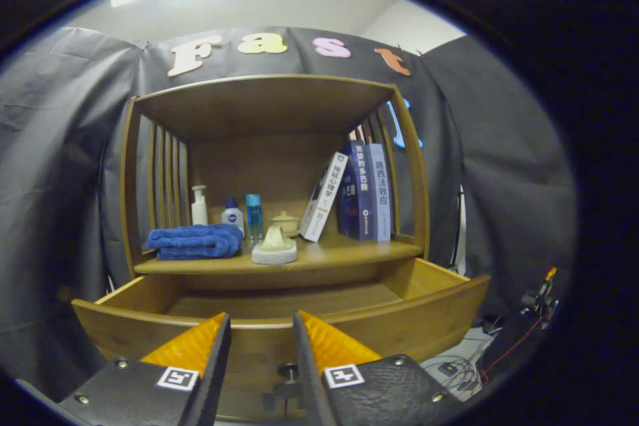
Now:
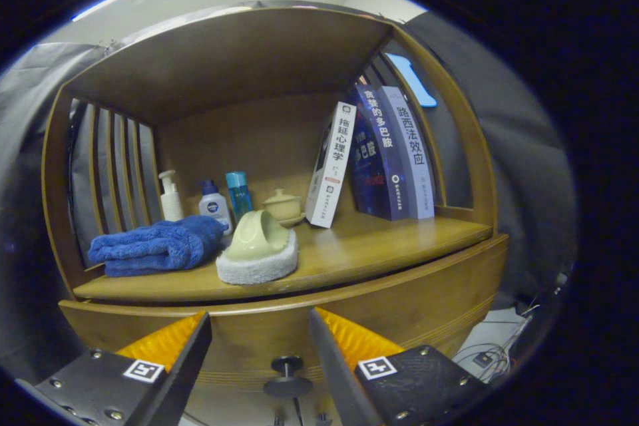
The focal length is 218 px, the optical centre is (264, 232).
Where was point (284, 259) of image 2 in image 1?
[292, 252]
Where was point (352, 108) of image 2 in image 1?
[345, 158]
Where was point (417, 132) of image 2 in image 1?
[387, 180]
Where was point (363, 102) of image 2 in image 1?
[353, 155]
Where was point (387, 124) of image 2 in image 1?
[367, 173]
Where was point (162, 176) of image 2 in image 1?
[195, 189]
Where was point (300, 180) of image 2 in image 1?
[299, 204]
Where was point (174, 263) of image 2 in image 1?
[219, 253]
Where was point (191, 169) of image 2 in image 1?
[215, 185]
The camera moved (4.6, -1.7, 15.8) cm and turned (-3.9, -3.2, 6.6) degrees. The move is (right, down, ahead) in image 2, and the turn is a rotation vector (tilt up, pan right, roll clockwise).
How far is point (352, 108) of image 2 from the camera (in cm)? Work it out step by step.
Same point in image 1: (345, 158)
Lens distortion: too large to triangulate
Depth by eye ≈ 29.4 cm
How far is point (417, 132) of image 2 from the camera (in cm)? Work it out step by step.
Same point in image 1: (387, 180)
Lens distortion: too large to triangulate
Depth by eye ≈ 23.5 cm
